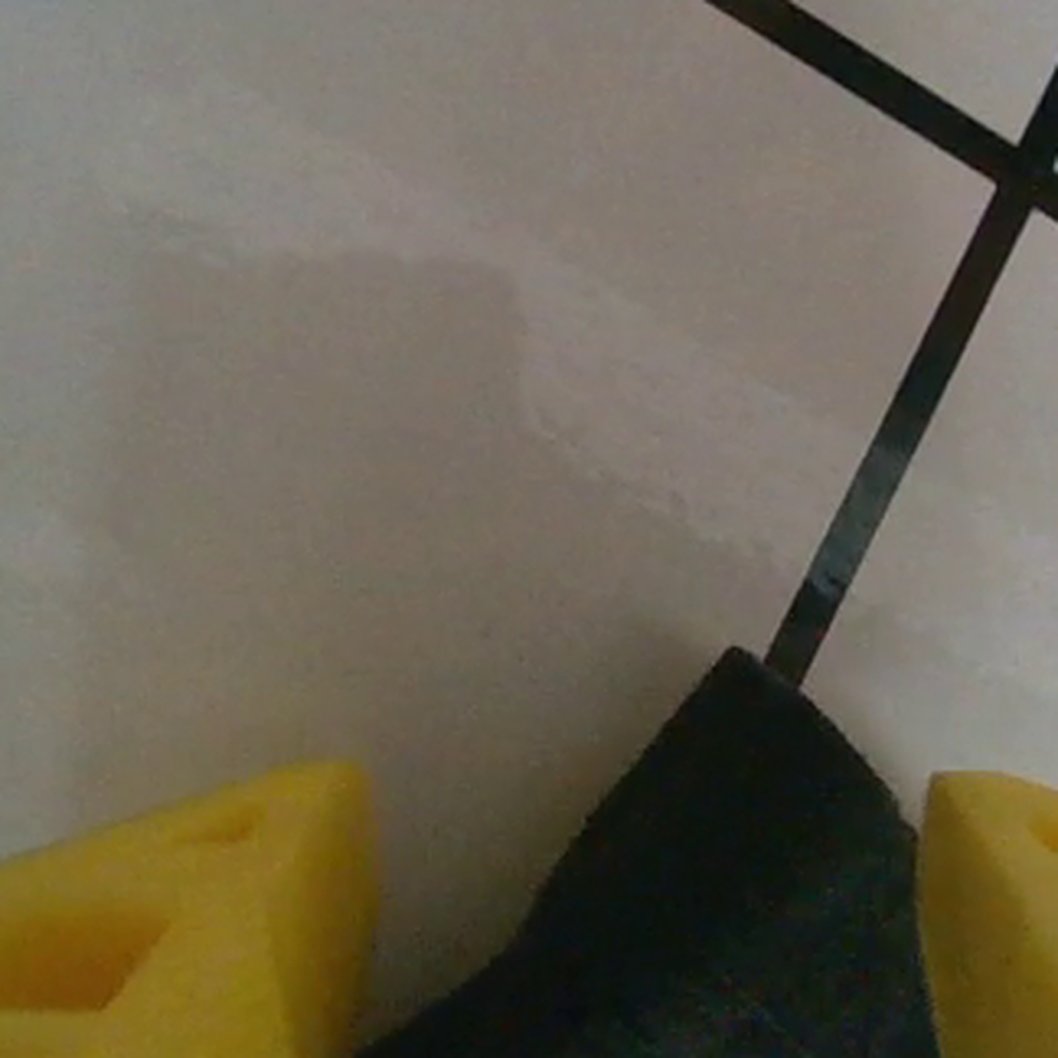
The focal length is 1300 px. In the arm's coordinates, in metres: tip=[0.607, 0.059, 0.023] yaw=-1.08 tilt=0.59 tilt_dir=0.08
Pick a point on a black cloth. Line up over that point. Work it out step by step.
Black cloth: pixel (710, 971)
Where the gripper would land: (646, 831)
Gap right in the picture ≈ 0.002 m
Gap up in the picture ≈ -0.008 m
Picture right, in the arm's axes = (cos(yaw), sin(yaw)) = (cos(-1.08), sin(-1.08)) = (0.471, -0.882)
Picture up, in the arm's axes = (-sin(yaw), cos(yaw)) = (0.882, 0.471)
Move = gap right × picture right + gap up × picture up = 0.002 × (0.471, -0.882) + (-0.008) × (0.882, 0.471) = (-0.006, -0.006) m
Target = tip + move = (0.607, 0.059) + (-0.006, -0.006) = (0.601, 0.053) m
Length of the move = √((-0.006)² + (-0.006)²) = 0.008 m
Lined up already (within 0.02 m)? 0.008 < 0.02, so yes
